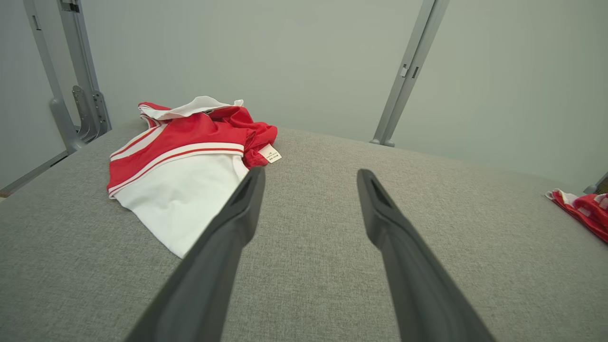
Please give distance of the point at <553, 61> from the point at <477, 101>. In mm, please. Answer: Approximately 222mm.
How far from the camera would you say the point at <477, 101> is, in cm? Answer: Depth: 69.6cm.
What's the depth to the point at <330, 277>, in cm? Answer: Roughly 20.2cm from the viewpoint.
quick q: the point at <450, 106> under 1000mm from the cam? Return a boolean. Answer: True
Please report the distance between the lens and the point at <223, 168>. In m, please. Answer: Close to 0.263m.
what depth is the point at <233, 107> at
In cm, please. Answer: Estimated at 33.3cm.
